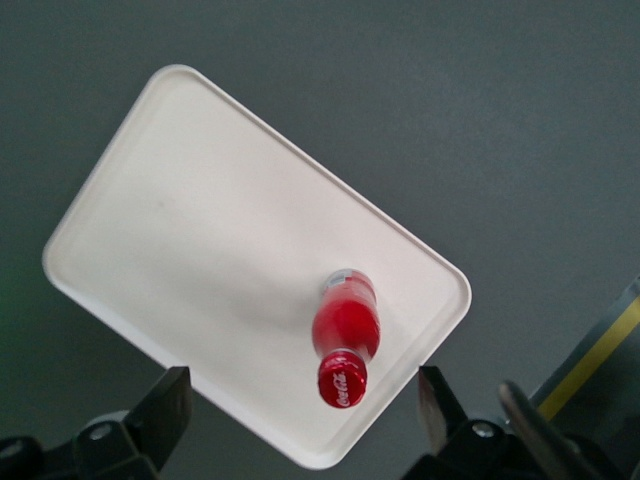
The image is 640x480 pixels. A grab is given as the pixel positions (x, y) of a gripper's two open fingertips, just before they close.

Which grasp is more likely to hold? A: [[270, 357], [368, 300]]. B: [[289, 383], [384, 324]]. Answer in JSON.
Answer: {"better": "B", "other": "slips"}

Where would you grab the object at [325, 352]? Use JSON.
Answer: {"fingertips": [[303, 346], [382, 342]]}

